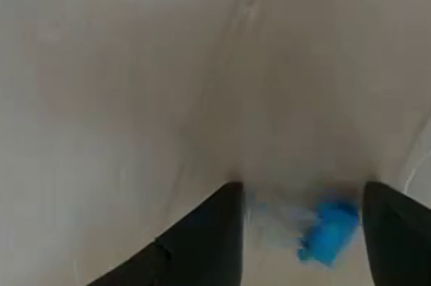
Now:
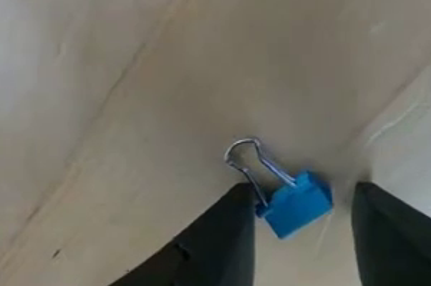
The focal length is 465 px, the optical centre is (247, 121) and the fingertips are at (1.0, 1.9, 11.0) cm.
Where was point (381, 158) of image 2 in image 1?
[428, 186]
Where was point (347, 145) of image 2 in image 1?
[392, 179]
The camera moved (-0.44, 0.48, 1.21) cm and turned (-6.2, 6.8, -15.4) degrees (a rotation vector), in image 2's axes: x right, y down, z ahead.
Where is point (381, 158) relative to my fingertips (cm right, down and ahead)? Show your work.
Same point in image 1: (428, 186)
Lens distortion: small
Corrected for the turn = (428, 186) rotated by (6.2, -6.8, 15.4) degrees = (350, 171)
Parallax in x = 350 − 381 = -31 px
Pixels from centre = 350 − 247 = 103 px
Depth = (focal length × move right − pixels from centre × move ahead) / parallax = (465 × (-0.44) − 103 × 1.21) / (-31) = (-204.6 − 124.63) / (-31) = -329.23 / (-31) = 10.6 cm
Right of the camera = (x − centre x) × depth / focal length = (381 − 247) × 10.6 / 465 = 3.1 cm
Down from the camera = (y − centre y) × depth / focal length = (158 − 121) × 10.6 / 465 = 0.8 cm
From the fingertips = (right, down, depth) − fingertips = (3.1, 0.8, 10.6) − (1.0, 1.9, 11.0) = (2.1, -1.1, -0.4) cm
If I closed now, would that point be between the fingertips? maybe
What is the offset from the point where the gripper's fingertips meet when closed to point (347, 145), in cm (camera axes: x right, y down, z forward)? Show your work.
Same point in image 1: (392, 179)
Lens distortion: small
Corrected for the turn = (392, 179) rotated by (6.2, -6.8, 15.4) degrees = (320, 156)
Parallax in x = 320 − 347 = -27 px
Pixels from centre = 320 − 247 = 73 px
Depth = (focal length × move right − pixels from centre × move ahead) / parallax = (465 × (-0.44) − 73 × 1.21) / (-27) = (-204.6 − 88.33) / (-27) = -292.93 / (-27) = 10.8 cm
Right of the camera = (x − centre x) × depth / focal length = (347 − 247) × 10.8 / 465 = 2.3 cm
Down from the camera = (y − centre y) × depth / focal length = (145 − 121) × 10.8 / 465 = 0.6 cm
From the fingertips = (right, down, depth) − fingertips = (2.3, 0.6, 10.8) − (1.0, 1.9, 11.0) = (1.3, -1.3, -0.2) cm
If I closed now, would that point be between the fingertips? maybe
